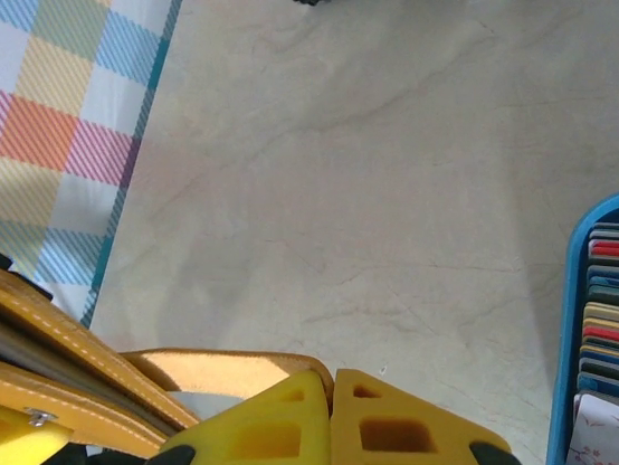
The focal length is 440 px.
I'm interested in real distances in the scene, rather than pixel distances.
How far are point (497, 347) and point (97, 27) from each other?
71.6 cm

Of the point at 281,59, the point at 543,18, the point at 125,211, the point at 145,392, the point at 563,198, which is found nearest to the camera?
the point at 145,392

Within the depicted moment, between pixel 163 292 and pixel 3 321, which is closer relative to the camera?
pixel 3 321

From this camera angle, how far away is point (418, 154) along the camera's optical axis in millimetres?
359

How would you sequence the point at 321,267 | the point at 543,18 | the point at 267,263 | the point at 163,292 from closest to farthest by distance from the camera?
the point at 543,18 < the point at 321,267 < the point at 267,263 < the point at 163,292

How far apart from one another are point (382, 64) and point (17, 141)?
542mm

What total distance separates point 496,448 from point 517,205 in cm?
27.1

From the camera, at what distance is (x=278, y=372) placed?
0.336 feet

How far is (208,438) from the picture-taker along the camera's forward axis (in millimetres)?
65

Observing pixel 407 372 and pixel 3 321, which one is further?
pixel 407 372

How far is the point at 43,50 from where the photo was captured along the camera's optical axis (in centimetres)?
63.8

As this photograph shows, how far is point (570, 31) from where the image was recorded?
29.6 centimetres

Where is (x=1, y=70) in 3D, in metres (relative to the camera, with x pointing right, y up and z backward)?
(-0.422, 0.221, -0.609)

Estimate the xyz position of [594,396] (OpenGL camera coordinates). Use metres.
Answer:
(0.151, -0.086, -0.225)

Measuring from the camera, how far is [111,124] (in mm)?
724

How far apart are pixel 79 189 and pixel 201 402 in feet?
1.39

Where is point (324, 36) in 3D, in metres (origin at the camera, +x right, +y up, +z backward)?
(0.016, 0.206, -0.459)

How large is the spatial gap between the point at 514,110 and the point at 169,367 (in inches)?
11.63

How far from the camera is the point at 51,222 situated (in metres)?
0.69

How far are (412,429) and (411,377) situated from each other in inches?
10.90

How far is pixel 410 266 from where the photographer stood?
1.135ft

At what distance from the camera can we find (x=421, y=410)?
0.235 feet
